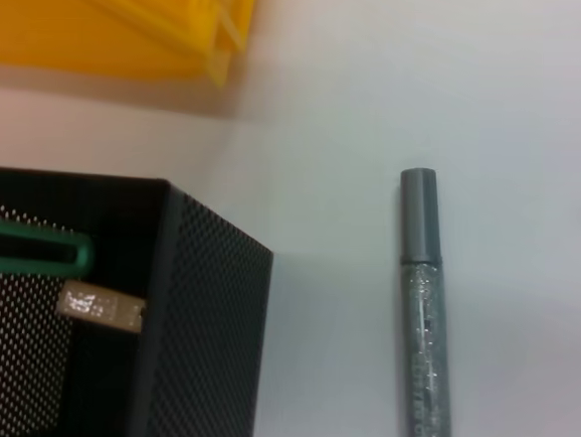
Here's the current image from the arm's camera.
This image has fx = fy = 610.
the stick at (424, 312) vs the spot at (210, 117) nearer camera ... the stick at (424, 312)
